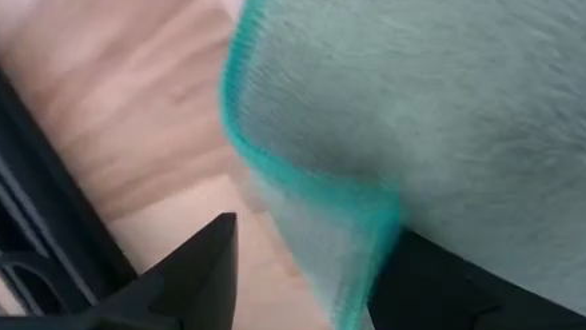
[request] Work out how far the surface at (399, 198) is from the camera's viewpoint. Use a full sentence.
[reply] The camera sees the surface at (399, 198) at a depth of 114 mm.
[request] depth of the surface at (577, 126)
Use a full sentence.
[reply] The surface at (577, 126) is at a depth of 91 mm.
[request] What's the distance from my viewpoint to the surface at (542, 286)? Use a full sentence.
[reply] The camera is separated from the surface at (542, 286) by 108 mm.
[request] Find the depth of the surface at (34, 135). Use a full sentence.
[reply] Seen from the camera, the surface at (34, 135) lies at a depth of 171 mm.
